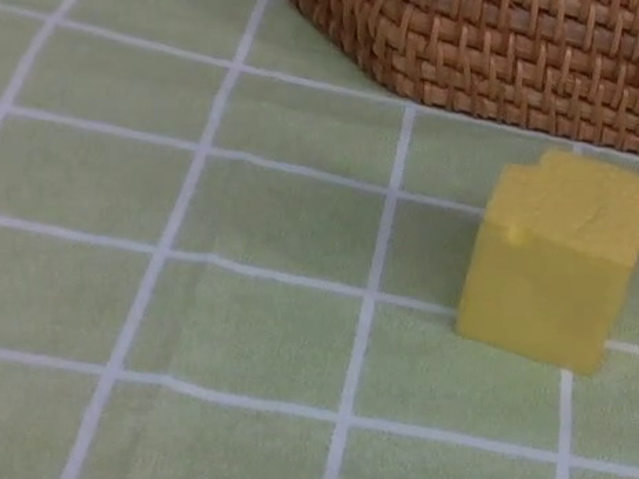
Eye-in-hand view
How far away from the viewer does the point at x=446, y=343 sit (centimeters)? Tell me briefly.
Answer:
In camera coordinates, the point at x=446, y=343 has a depth of 28.7 cm.
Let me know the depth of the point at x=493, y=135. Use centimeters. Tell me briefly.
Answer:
Looking through the camera, the point at x=493, y=135 is about 34.7 cm away.
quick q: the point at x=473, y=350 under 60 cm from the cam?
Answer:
Yes.
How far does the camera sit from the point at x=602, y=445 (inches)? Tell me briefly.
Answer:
Along the camera's viewing axis, the point at x=602, y=445 is 10.6 in out.
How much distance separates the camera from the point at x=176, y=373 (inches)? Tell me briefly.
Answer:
The camera sees the point at x=176, y=373 at a depth of 10.6 in.
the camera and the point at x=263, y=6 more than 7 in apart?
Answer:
Yes.
